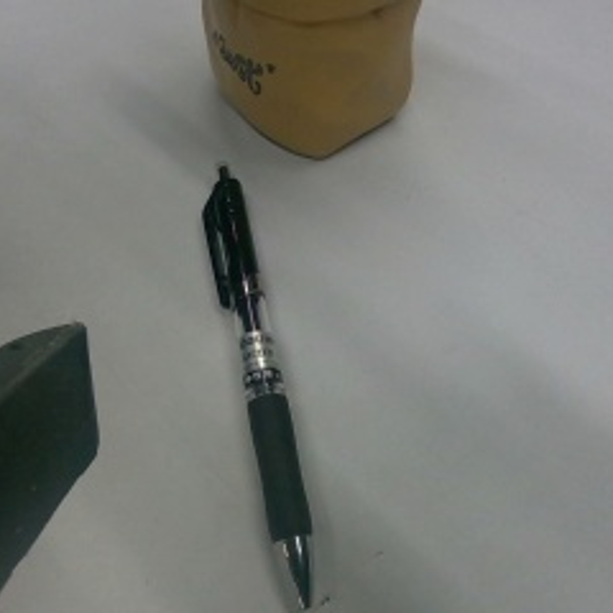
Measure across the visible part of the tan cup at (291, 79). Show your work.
Physical size ≈ 7.5 cm
Endpoints: (215, 79), (409, 79)
Apparent size = 409 - 215 = 194 px
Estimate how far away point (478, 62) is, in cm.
24.9
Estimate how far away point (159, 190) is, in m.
0.211
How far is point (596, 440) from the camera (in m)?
0.158
